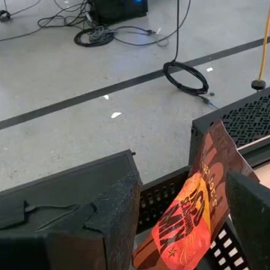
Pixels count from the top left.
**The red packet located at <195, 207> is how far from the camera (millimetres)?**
Around 161 mm.

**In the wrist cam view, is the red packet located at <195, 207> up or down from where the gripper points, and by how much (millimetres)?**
Offset is 43 mm down.

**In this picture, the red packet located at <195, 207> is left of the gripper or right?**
right

